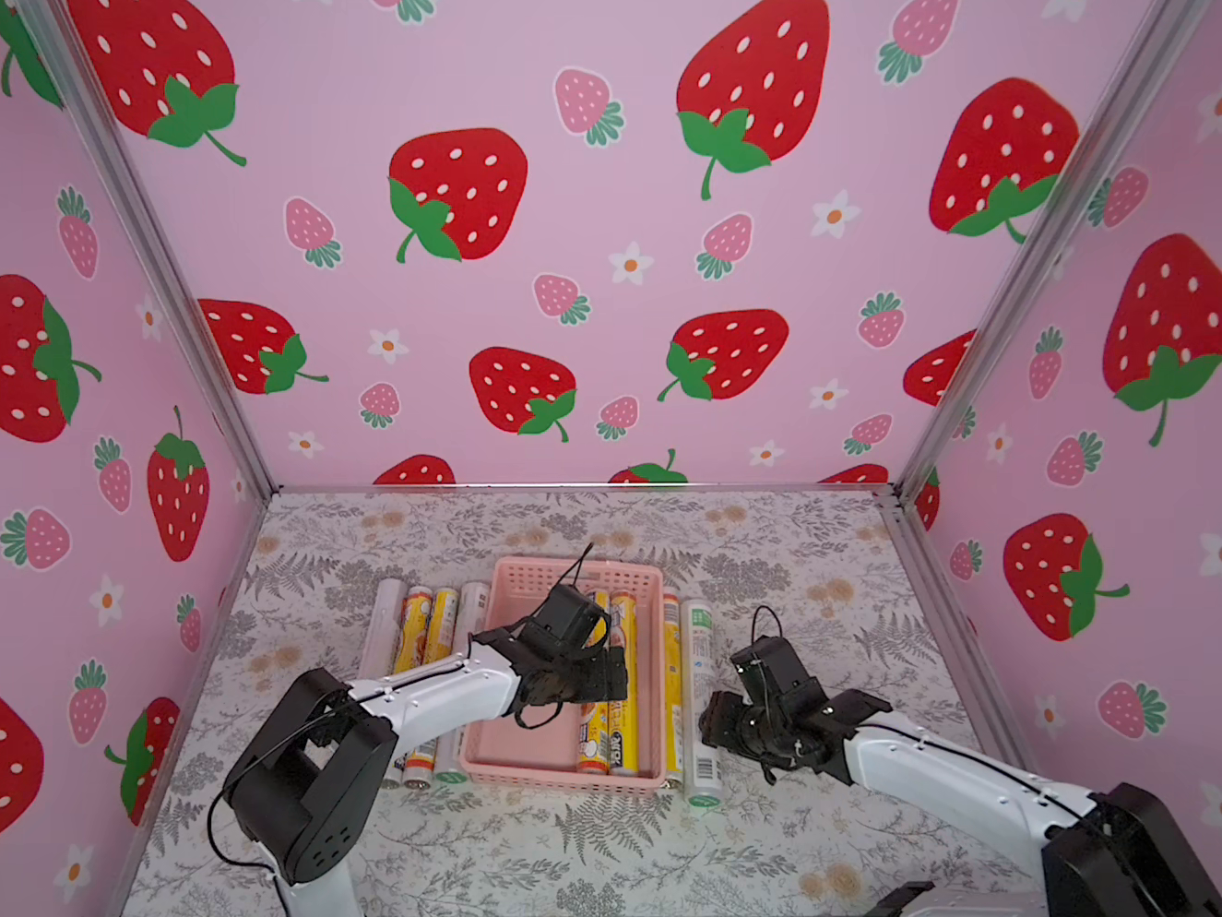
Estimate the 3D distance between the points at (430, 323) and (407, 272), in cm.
8.3
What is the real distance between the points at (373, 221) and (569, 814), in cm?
82.7
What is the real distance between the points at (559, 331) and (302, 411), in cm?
44.7
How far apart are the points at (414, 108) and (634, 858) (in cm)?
95.3
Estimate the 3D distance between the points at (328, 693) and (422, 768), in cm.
41.3
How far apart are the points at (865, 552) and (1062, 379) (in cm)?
36.9
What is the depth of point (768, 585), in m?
1.098
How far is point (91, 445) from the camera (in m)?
0.814
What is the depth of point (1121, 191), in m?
0.811
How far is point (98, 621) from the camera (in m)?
0.821
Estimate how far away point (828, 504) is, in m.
1.222
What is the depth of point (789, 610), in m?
1.074
